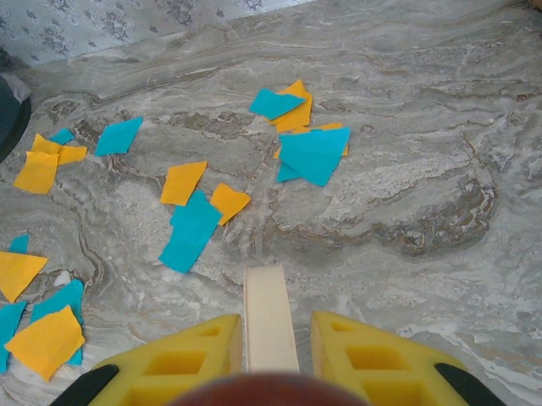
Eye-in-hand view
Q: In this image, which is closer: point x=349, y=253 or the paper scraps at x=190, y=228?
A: Point x=349, y=253.
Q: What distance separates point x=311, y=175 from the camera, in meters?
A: About 0.352 m.
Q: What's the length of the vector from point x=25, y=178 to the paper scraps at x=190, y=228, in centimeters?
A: Estimated: 28.0 cm.
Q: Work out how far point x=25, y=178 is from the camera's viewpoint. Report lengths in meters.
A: It's roughly 0.455 m from the lens.
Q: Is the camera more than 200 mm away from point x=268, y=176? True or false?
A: true
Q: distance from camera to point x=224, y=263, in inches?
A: That's 12.9 in.
